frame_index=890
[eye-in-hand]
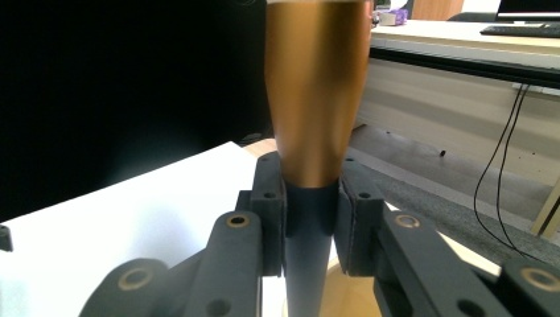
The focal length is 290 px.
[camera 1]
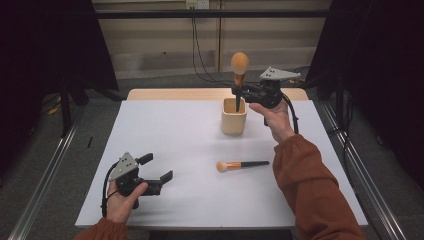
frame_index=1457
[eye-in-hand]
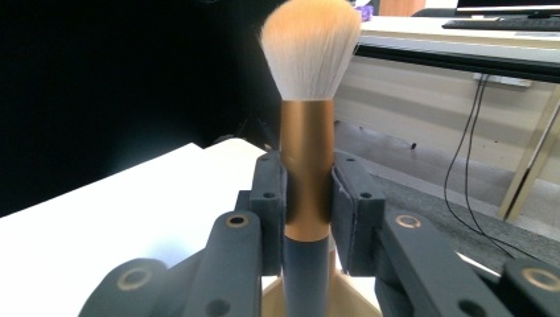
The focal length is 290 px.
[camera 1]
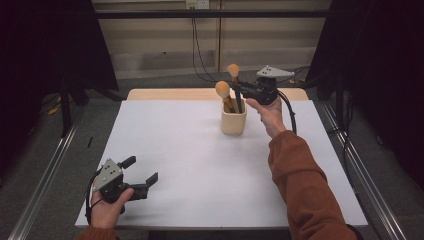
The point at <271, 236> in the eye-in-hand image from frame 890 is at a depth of 7.7 cm.
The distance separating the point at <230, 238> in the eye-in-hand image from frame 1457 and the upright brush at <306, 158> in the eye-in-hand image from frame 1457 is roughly 3.4 cm.
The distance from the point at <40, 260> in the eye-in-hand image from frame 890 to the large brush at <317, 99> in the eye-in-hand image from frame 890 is 44.5 cm.
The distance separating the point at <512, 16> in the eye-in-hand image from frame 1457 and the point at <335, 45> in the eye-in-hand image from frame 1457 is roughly 164.0 cm.
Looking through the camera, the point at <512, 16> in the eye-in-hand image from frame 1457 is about 124.0 cm away.
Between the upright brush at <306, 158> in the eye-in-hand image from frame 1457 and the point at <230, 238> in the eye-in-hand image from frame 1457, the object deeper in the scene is the upright brush at <306, 158> in the eye-in-hand image from frame 1457.
